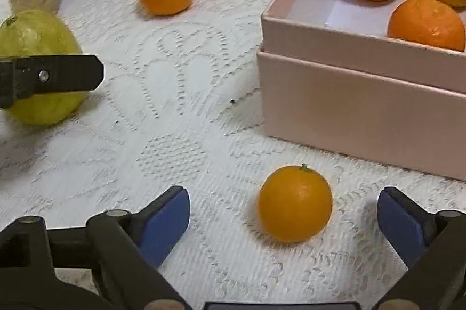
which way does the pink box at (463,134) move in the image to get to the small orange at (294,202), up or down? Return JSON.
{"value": "down"}
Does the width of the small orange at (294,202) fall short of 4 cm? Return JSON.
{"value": true}
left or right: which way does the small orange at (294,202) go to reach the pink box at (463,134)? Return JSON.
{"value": "right"}
